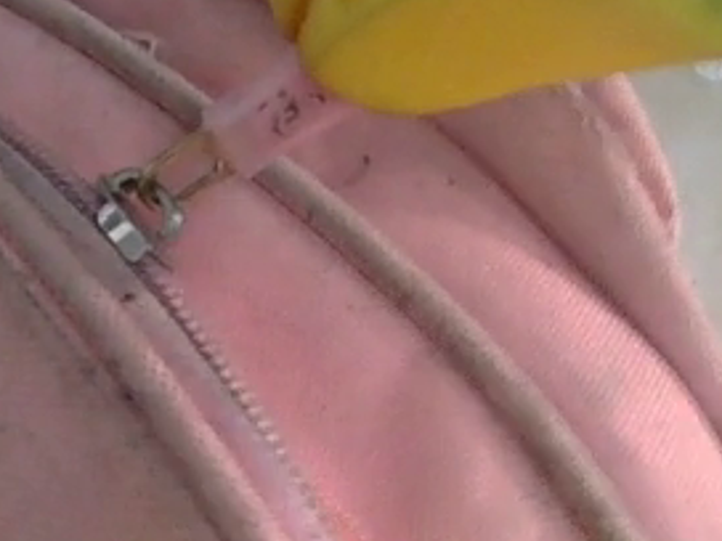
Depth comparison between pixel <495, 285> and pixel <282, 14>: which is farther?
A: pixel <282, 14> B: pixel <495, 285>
B: pixel <495, 285>
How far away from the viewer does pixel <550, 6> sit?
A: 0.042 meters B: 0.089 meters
B: 0.089 meters
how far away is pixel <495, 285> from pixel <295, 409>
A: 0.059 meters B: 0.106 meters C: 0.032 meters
C: 0.032 meters
